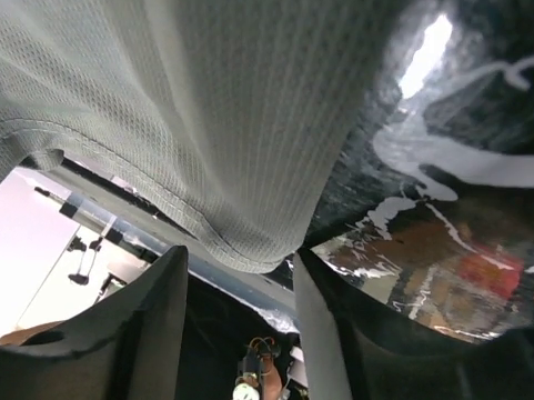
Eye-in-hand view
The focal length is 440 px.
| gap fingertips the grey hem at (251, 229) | 4cm |
